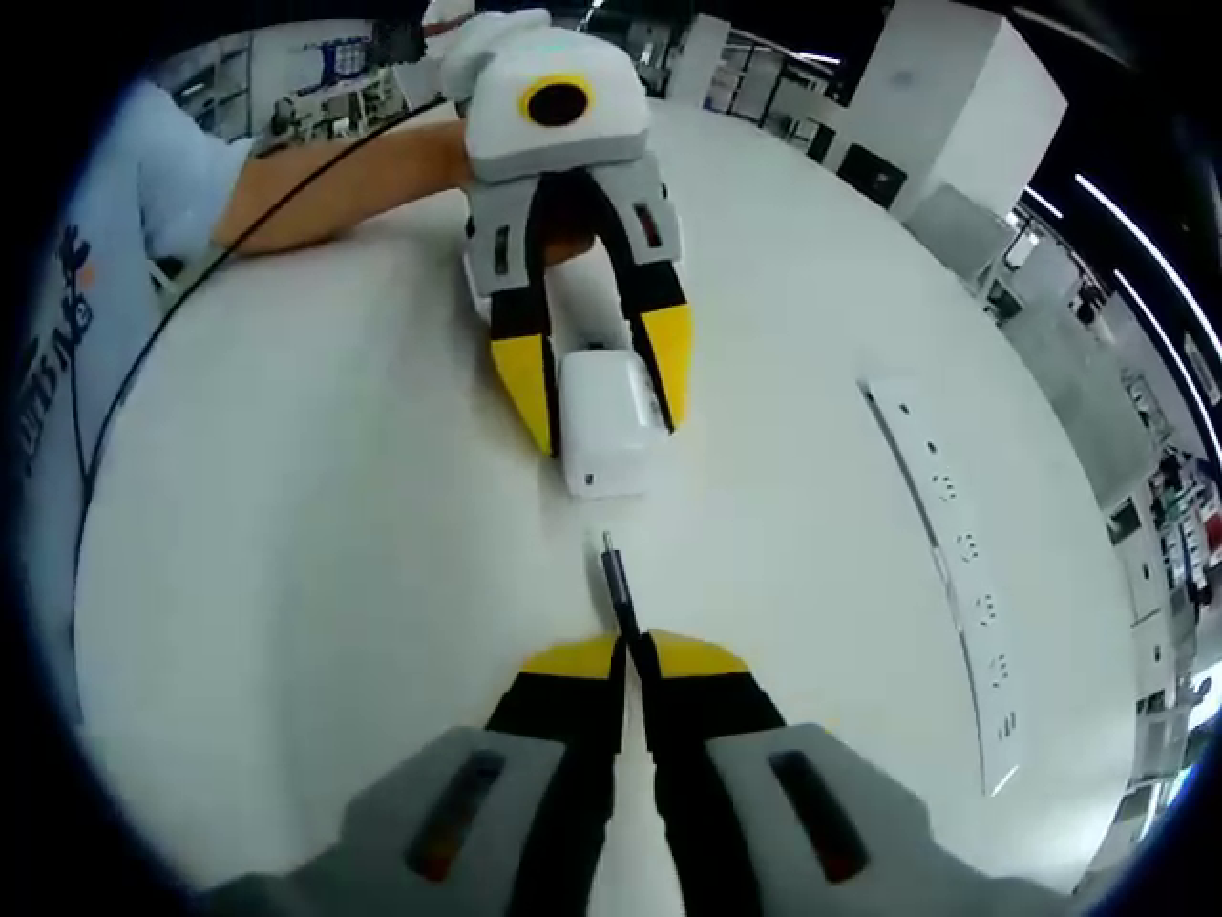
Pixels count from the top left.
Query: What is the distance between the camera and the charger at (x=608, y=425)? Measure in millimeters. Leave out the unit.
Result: 140
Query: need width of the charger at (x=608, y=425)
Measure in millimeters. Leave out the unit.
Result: 36
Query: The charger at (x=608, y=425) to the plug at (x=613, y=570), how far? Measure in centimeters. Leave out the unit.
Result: 5.0
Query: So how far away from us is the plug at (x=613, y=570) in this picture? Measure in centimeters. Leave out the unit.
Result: 13.4
